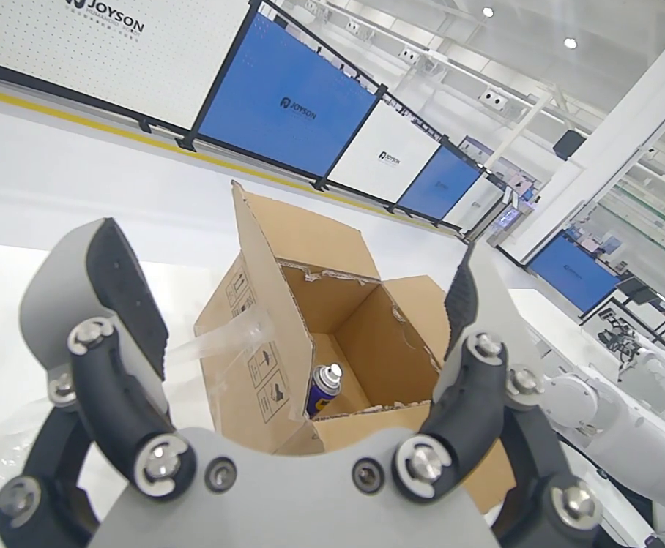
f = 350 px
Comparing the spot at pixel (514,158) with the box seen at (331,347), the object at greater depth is the spot at pixel (514,158).
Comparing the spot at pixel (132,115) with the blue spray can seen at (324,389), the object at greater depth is the spot at pixel (132,115).
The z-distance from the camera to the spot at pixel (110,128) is 195.2 cm.
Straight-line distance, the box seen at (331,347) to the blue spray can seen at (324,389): 23.0 cm.
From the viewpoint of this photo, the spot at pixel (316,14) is 831.3 cm away.
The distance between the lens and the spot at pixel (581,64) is 745.1 cm.
